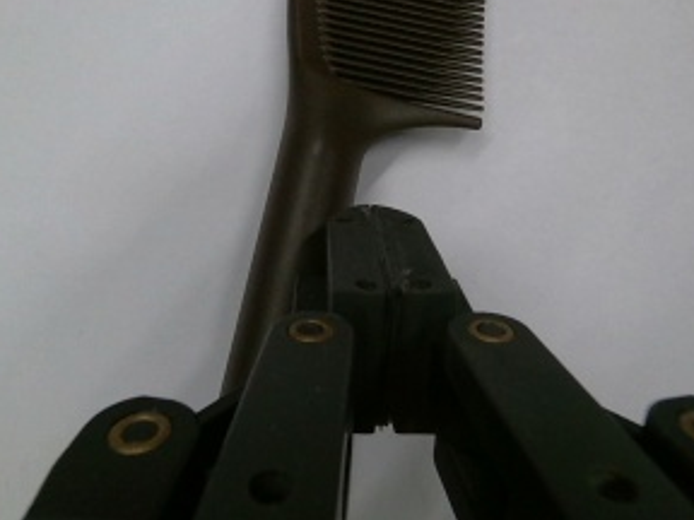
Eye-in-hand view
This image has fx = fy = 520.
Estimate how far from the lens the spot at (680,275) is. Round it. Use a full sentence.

From the lens, the spot at (680,275) is about 5 in away.

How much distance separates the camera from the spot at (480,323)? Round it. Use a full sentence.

The camera's distance to the spot at (480,323) comes out to 3 in.

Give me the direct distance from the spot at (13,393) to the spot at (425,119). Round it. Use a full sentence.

The spot at (425,119) lies at a distance from the spot at (13,393) of about 4 in.

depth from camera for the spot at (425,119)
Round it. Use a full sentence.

From where the picture was taken, the spot at (425,119) is about 5 in away.

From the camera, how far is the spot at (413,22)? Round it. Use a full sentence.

From the viewpoint of this photo, the spot at (413,22) is 5 in away.

